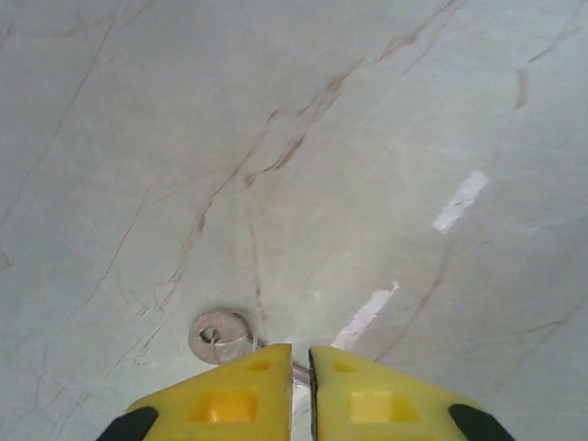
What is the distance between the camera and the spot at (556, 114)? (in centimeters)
10.2 cm
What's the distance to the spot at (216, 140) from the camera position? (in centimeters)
10.6 cm
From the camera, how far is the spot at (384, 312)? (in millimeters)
119 mm
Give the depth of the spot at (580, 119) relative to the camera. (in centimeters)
10.2 cm
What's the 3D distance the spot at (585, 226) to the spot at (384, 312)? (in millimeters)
61 mm
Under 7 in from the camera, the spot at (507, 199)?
yes
